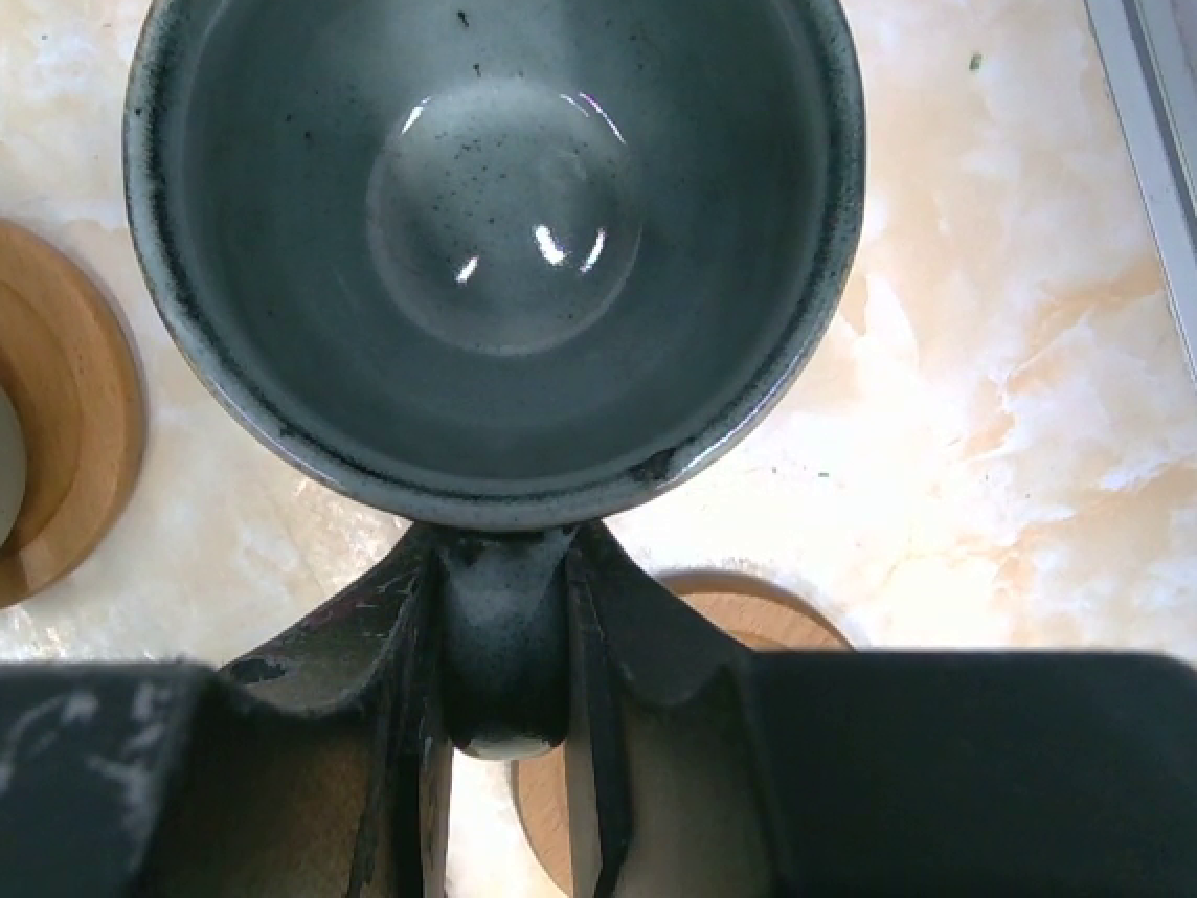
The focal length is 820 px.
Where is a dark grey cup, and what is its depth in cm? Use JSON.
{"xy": [497, 187], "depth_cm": 13.4}
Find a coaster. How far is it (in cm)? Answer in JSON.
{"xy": [756, 616], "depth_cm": 18.8}
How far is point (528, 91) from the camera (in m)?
0.131
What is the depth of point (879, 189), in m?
0.186
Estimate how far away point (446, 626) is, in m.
0.101
